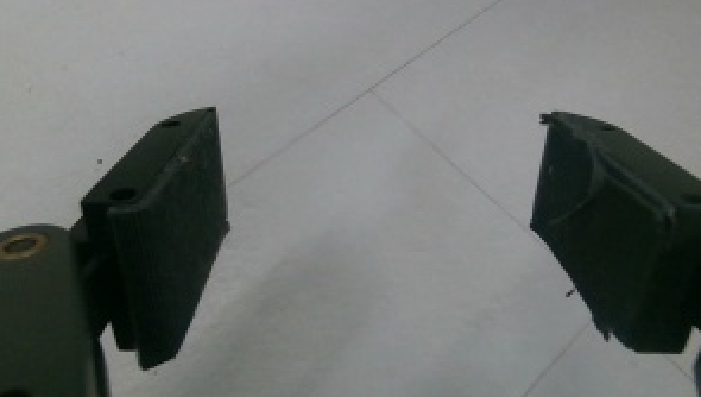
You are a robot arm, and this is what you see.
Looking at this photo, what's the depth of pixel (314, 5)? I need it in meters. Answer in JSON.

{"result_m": 0.181}

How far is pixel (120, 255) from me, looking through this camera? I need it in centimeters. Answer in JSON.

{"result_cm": 7.6}

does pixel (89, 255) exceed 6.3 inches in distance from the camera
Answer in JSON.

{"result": false}

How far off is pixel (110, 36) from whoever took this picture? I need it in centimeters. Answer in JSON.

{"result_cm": 16.9}

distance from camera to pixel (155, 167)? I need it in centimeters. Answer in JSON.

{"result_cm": 8.3}

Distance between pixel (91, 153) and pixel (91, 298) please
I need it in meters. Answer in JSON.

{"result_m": 0.089}

